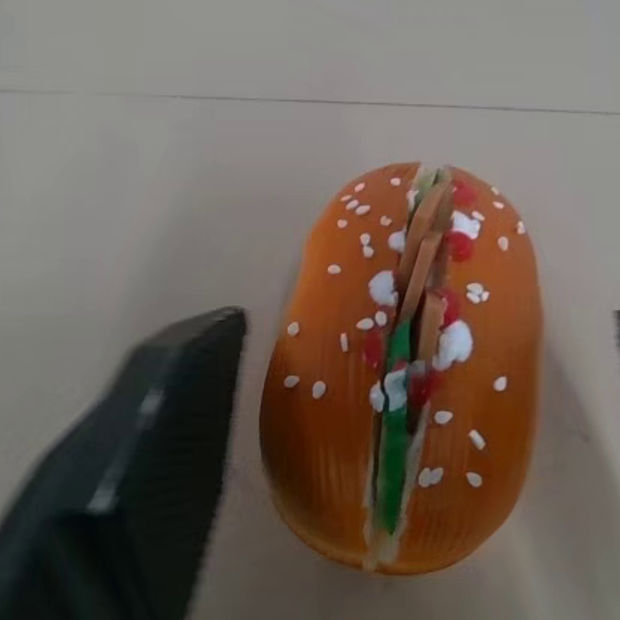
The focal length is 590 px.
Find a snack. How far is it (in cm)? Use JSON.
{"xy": [401, 389], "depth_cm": 8.8}
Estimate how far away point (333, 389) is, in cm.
9.0
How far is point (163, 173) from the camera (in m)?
0.160
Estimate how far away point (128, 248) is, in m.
0.143
